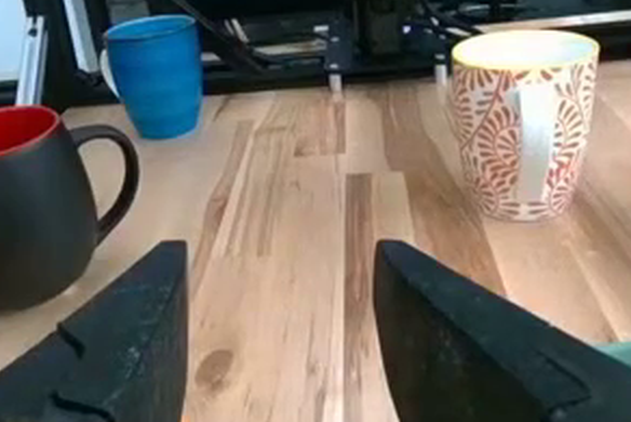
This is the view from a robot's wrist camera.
Q1. The yellow-rimmed white mug at pixel (521, 70) should sit in the middle of the final image. Adding canvas is not allowed, only trimming: which side, left or right? Answer in JSON.
A1. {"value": "left"}

Q2. Which fits the blank to make this true, closer to or farther from: 'the blue mug at pixel (152, 57) is ___ the camera than the yellow-rimmed white mug at pixel (521, 70)'? Answer in JSON.
A2. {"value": "farther from"}

Q3. Suppose the blue mug at pixel (152, 57) stays put and the yellow-rimmed white mug at pixel (521, 70) gets nudged away from it. Seen from the camera, does the yellow-rimmed white mug at pixel (521, 70) slide left or right? Answer in JSON.
A3. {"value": "right"}

Q4. With view-space z negative in front of the camera, would the blue mug at pixel (152, 57) or the yellow-rimmed white mug at pixel (521, 70) have a z of greater magnitude? Answer the blue mug at pixel (152, 57) or the yellow-rimmed white mug at pixel (521, 70). Answer in JSON.
A4. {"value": "the blue mug"}

